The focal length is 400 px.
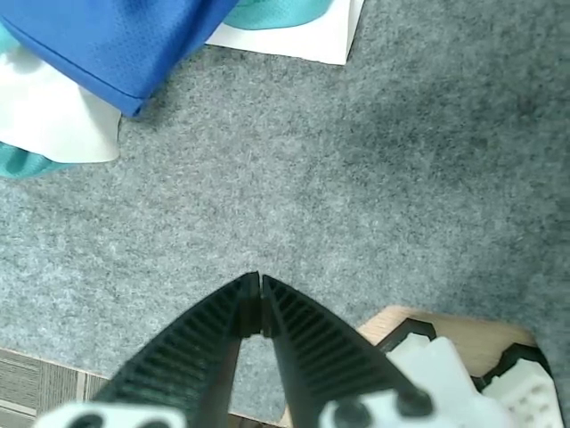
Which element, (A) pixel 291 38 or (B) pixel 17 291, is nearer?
(A) pixel 291 38

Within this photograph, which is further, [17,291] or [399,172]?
[17,291]

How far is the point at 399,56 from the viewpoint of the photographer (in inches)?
7.06

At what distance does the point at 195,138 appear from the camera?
201 mm

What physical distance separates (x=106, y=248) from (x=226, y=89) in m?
0.110

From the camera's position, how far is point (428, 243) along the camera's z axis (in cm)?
19.5

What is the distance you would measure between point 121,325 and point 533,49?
0.249 metres

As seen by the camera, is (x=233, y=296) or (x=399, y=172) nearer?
(x=233, y=296)

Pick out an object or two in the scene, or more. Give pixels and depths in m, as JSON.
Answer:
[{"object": "wooden base plate", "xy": [445, 325], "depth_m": 0.209}, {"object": "blue shirt", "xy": [126, 40], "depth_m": 0.122}]

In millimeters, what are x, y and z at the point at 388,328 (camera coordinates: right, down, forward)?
(56, 60, 212)

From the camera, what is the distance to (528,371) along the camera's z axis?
0.197 m

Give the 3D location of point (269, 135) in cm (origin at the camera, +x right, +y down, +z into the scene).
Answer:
(-0.7, -3.8, 19.5)

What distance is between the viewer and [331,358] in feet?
0.297

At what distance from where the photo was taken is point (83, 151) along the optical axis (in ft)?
0.524

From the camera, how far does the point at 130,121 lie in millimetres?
204

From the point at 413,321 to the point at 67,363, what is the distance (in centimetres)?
20.5

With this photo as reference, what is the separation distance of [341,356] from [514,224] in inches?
5.51

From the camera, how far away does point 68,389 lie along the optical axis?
3.565 ft
